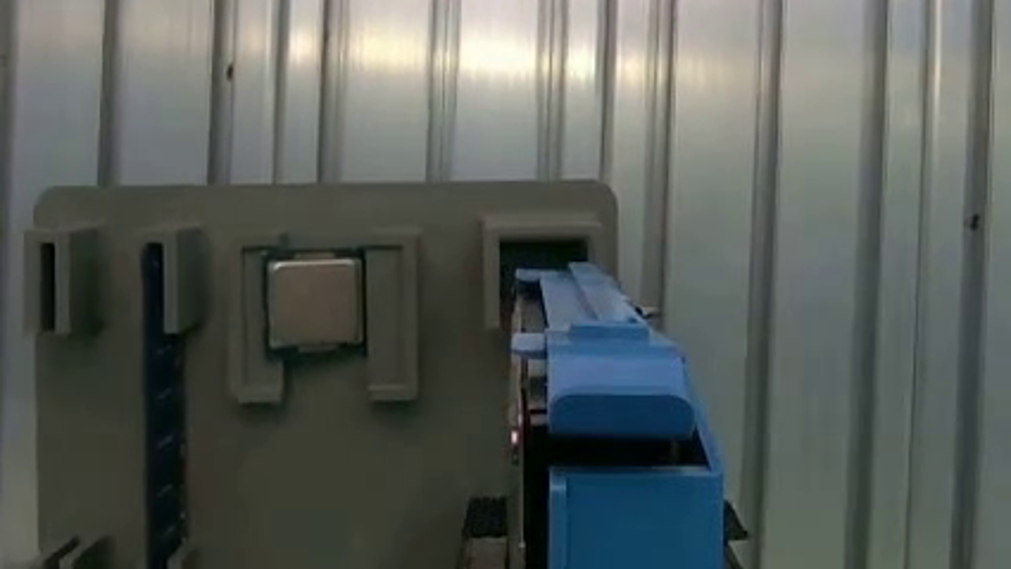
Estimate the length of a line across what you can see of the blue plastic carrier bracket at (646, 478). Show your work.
Real span ≈ 2.1 cm
Opposite edges: (550, 488), (723, 471)
Apparent span = √((723 − 550)² + (488 − 471)²) = 174 px
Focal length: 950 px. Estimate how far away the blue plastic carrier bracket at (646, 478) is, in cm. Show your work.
Depth = focal length × real span / apparent span = 950 × 2.1 / 174 = 11.5 cm
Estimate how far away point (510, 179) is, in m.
0.344
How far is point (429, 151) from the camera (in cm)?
34.5
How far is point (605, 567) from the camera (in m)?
0.110
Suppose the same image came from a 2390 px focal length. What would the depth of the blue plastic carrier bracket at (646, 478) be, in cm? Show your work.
Depth = focal length × real span / apparent span = 2390 × 2.1 / 174 = 28.8 cm
